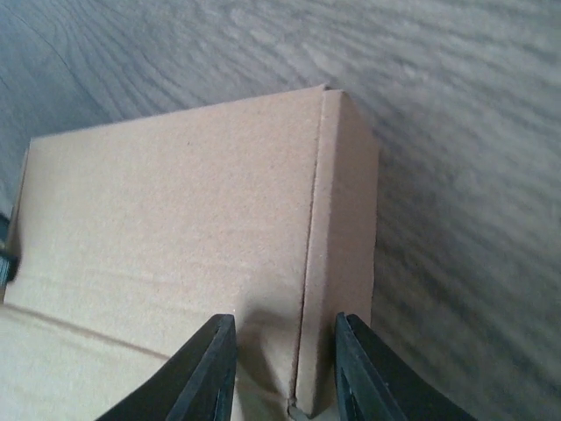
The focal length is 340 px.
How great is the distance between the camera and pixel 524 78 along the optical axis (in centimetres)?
12.1

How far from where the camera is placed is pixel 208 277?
0.107 m

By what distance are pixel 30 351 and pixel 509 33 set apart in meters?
0.236

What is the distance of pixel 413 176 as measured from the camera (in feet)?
0.439

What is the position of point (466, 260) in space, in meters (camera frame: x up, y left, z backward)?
(-0.017, -0.066, -0.119)

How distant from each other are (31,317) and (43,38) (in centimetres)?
29.9

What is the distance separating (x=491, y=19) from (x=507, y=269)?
3.74 inches

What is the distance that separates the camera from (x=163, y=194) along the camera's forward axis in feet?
0.412

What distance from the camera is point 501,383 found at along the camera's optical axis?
108 mm

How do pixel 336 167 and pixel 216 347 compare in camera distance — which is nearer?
pixel 216 347

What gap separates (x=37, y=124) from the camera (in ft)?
0.984

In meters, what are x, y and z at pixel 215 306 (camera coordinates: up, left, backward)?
(-0.029, 0.019, -0.104)

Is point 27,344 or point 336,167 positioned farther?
point 27,344

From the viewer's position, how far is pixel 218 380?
0.080 m

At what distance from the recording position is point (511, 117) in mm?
121

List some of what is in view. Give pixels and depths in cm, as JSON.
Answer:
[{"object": "box", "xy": [175, 210], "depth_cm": 12.1}]

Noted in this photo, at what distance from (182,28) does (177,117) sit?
0.129 metres

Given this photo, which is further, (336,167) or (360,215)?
(360,215)
